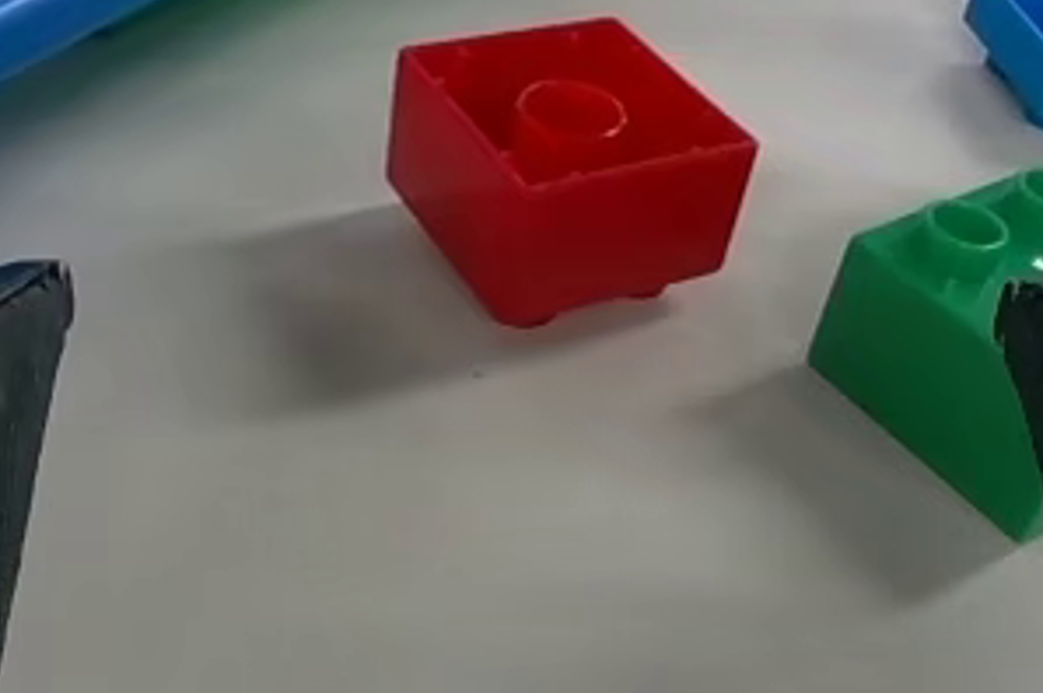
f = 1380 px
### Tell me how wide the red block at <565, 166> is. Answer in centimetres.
Roughly 4.3 cm.

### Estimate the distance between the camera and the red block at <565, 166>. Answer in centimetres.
Roughly 16.1 cm.

